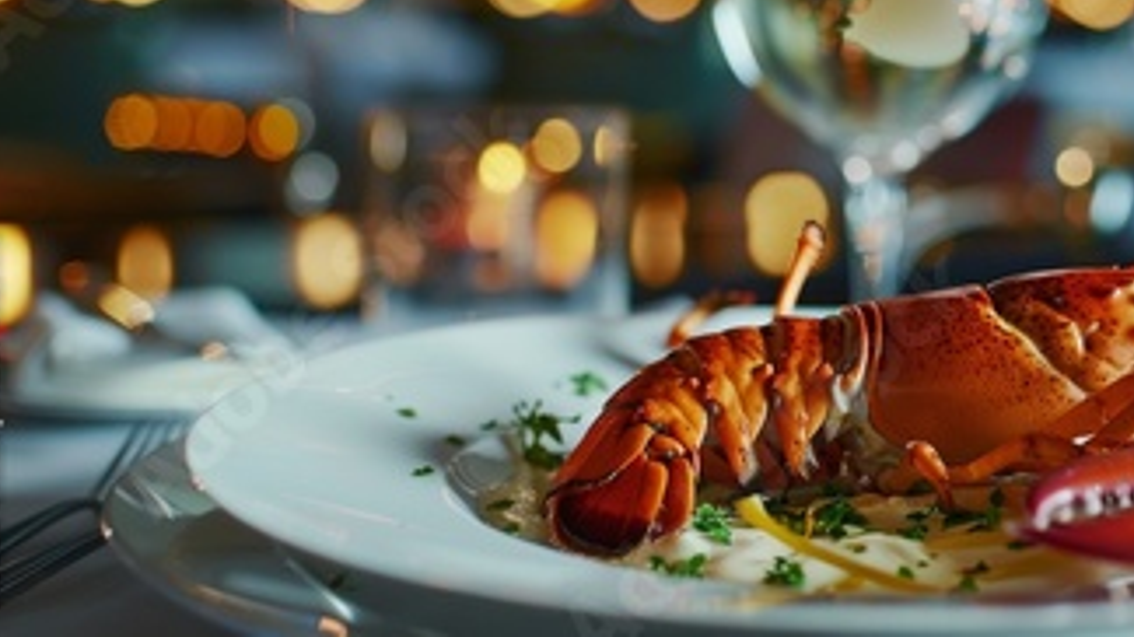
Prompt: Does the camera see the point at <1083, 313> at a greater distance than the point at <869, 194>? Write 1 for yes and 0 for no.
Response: 0

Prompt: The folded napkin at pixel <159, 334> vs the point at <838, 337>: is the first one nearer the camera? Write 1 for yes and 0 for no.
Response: 0

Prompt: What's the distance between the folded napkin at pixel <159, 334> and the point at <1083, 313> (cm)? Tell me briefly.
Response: Straight line: 38.7 cm.

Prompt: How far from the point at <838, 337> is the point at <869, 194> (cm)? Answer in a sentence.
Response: The distance is about 27.4 cm.

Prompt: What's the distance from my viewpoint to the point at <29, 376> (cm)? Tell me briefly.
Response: 105.3 cm or so.

